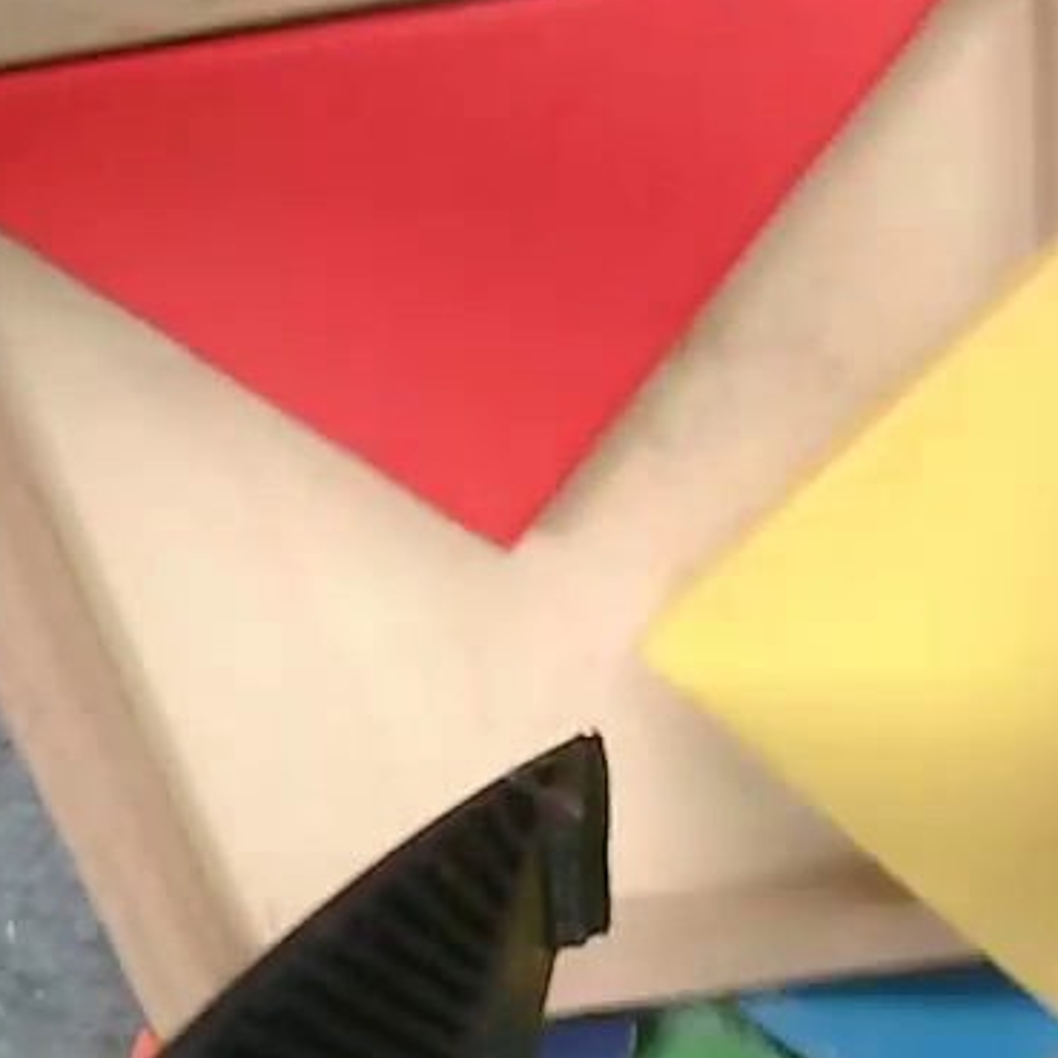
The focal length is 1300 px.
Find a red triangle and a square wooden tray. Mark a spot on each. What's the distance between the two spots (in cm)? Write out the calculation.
Red triangle: at (420, 205), depth ≈ 11.6 cm
Square wooden tray: at (50, 723), depth ≈ 13.7 cm
Offset in the image plane ≈ 6.5 cm
Depth offset = 13.7 - 11.6 = 2.1 cm
Straight-line distance = sqrt(offset in the image plane^2 + depth offset^2) = sqrt(6.5^2 + 2.1^2) = 6.8 cm
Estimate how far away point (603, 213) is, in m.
0.117
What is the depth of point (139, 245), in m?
0.116
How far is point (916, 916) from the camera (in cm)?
15.5
